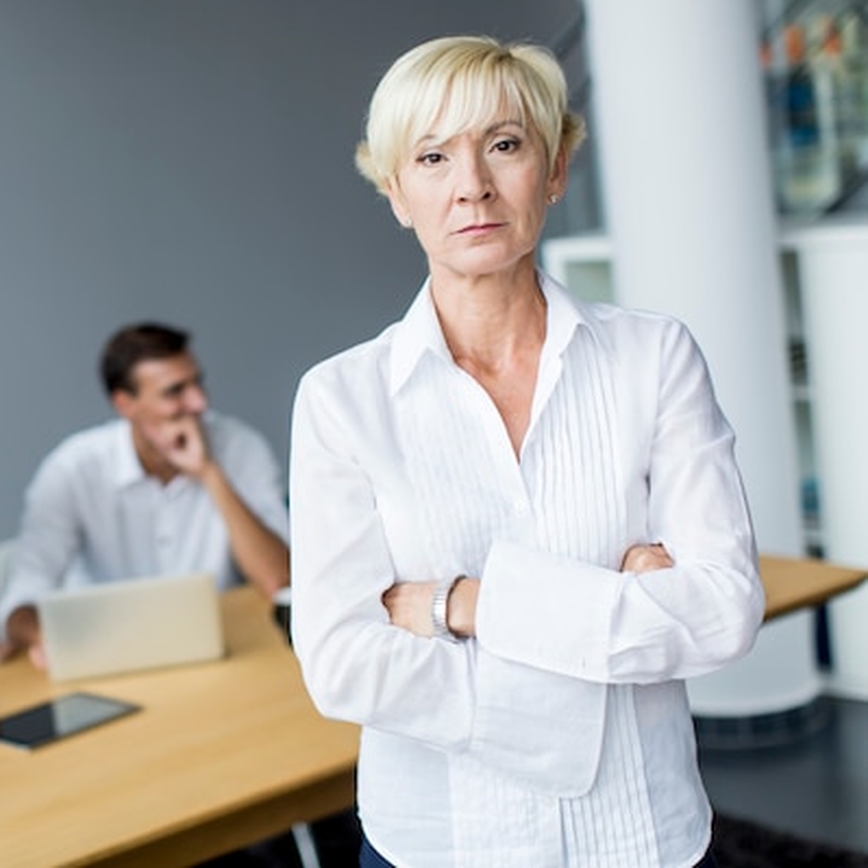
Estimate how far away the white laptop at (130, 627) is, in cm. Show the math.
Opposite edges: (41, 640), (222, 615)
Actual span ≈ 34.5 cm
Span in pixels = √((222 − 41)² + (640 − 615)²) = 183 px
Focal length ≈ 1720 px
Distance = focal length × actual span ÷ span in pixels = 1720 × 34.5 ÷ 183 = 324.3 cm
